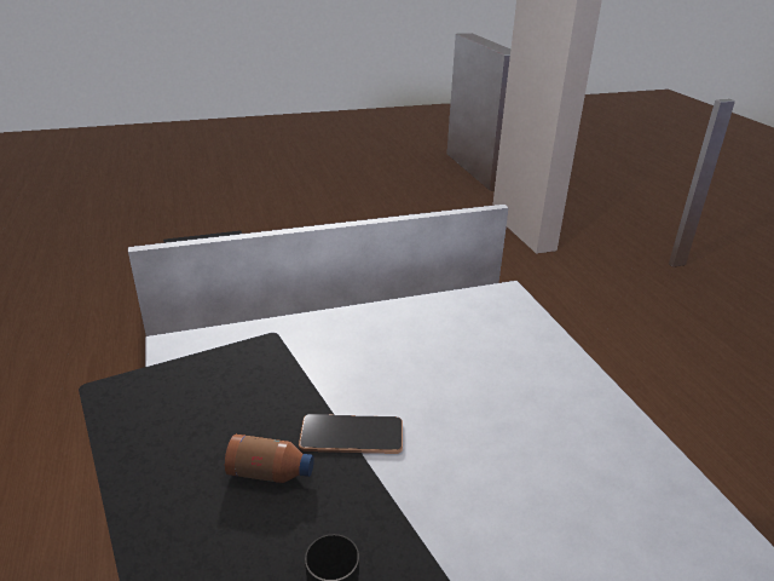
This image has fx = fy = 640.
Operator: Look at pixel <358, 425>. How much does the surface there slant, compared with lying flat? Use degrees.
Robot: 0°
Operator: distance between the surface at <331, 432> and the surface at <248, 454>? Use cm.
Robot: 14.8 centimeters
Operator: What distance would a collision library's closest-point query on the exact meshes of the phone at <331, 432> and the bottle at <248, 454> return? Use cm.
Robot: 2.8 centimeters
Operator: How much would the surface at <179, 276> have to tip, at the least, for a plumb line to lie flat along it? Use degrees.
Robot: 0°
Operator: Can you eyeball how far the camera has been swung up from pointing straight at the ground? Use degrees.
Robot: 59°
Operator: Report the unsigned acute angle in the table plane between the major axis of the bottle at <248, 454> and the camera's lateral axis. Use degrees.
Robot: 10°
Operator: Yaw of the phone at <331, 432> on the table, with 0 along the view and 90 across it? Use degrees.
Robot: 90°
